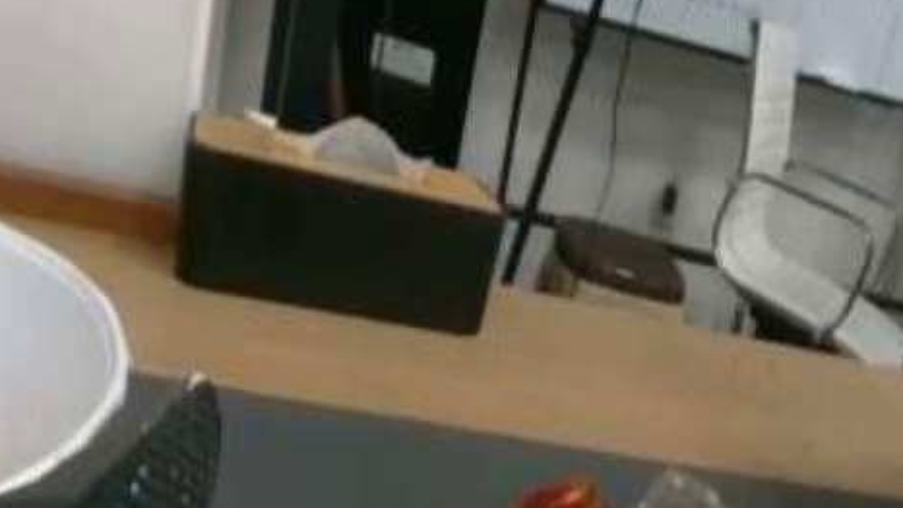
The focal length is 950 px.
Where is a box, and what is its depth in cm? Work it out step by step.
Pixel: (287, 225)
Endpoints: (181, 195), (495, 253)
Size in the image = √((495 - 181)² + (253 - 195)²) = 319 px
Physical size ≈ 22.5 cm
Distance from the camera = focal length · physical size / size in the image = 950 · 22.5 / 319 = 67.0 cm
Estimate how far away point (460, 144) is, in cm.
287.3
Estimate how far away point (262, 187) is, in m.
0.653
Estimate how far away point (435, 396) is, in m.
0.630
